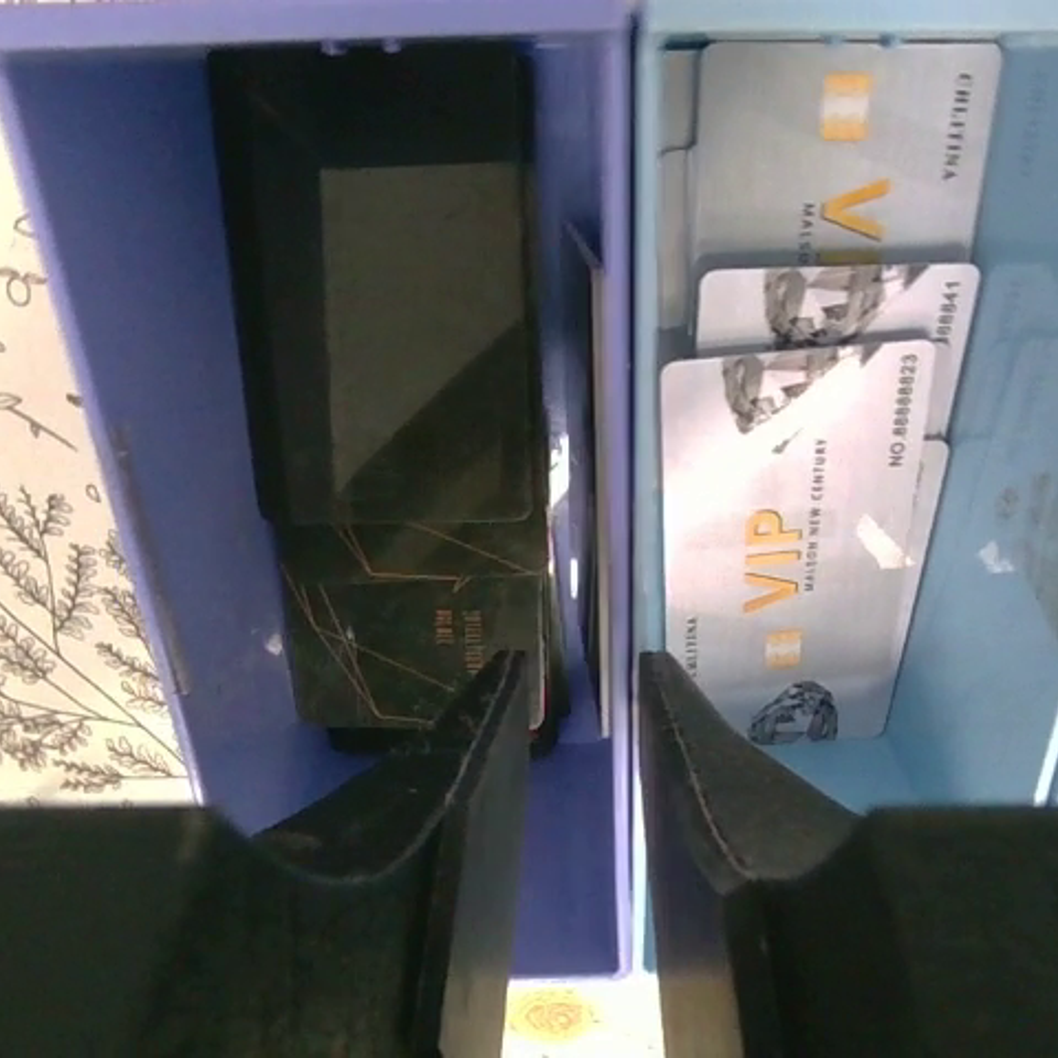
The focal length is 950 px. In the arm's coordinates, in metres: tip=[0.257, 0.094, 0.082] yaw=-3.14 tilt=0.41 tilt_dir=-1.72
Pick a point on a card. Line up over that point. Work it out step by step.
Card: pixel (792, 428)
Spot straight below the gripper: (571, 498)
Gap right in the image ≈ 0.044 m
Gap up in the image ≈ 0.019 m
Image right, in the arm's axes = (cos(yaw), sin(yaw)) = (cos(-3.14), sin(-3.14)) = (-1.000, -0.002)
Image up, in the arm's axes = (-sin(yaw), cos(yaw)) = (0.002, -1.000)
Move = gap right × image right + gap up × image up = 0.044 × (-1.000, -0.002) + 0.019 × (0.002, -1.000) = (-0.044, -0.019) m
Goal = tip + move = (0.257, 0.094) + (-0.044, -0.019) = (0.213, 0.075) m
Distance to move = √((-0.044)² + (-0.019)²) = 0.048 m
Lined up to begin with (within 0.02 m)? 0.048 ≥ 0.02, so no
